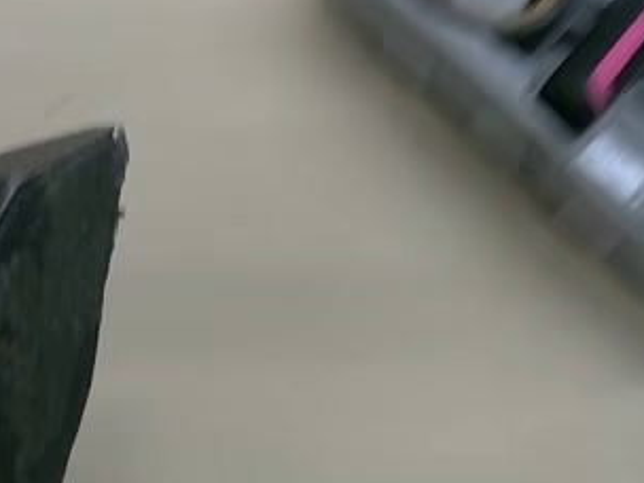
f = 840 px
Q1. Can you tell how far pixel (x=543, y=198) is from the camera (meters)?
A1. 0.167 metres

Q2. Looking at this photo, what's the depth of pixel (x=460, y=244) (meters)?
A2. 0.162 metres

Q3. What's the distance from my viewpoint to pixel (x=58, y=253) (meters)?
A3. 0.078 metres

